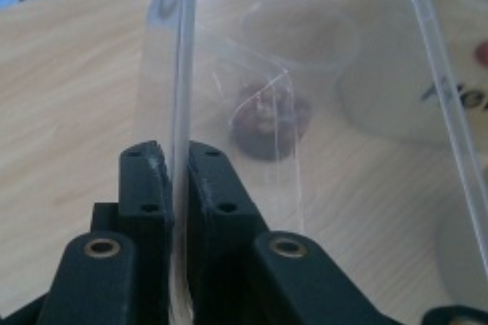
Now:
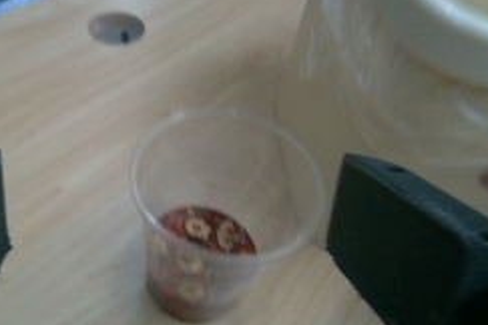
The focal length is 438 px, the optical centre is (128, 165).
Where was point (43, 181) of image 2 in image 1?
[156, 75]
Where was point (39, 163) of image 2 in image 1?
[153, 64]
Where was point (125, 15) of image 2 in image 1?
out of view
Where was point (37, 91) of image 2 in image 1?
[149, 21]
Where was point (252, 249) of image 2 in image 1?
[310, 110]
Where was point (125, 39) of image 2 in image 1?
out of view
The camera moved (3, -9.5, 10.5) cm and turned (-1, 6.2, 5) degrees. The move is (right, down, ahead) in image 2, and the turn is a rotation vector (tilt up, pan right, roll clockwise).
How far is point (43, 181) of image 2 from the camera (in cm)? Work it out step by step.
Match in image 1: (156, 75)
Lens distortion: small
Corrected for the turn = (156, 75) rotated by (1, -6.2, -5) degrees = (100, 67)
Parallax in y = 67 - 181 = -114 px
Pixels from centre = 67 - 165 = -98 px
Depth = (focal length · move down - pixels from centre · move ahead) / parallax = (438 · (-9.5) - (-98) · 10.5) / (-114) = (-4161 - (-1029)) / (-114) = -3132 / (-114) = 27.5 cm
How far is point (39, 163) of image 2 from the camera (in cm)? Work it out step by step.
Match in image 1: (153, 64)
Lens distortion: small
Corrected for the turn = (153, 64) rotated by (1, -6.2, -5) degrees = (96, 56)
Parallax in y = 56 - 163 = -107 px
Pixels from centre = 56 - 165 = -109 px
Depth = (focal length · move down - pixels from centre · move ahead) / parallax = (438 · (-9.5) - (-109) · 10.5) / (-107) = (-4161 - (-1144.5)) / (-107) = -3016.5 / (-107) = 28.2 cm
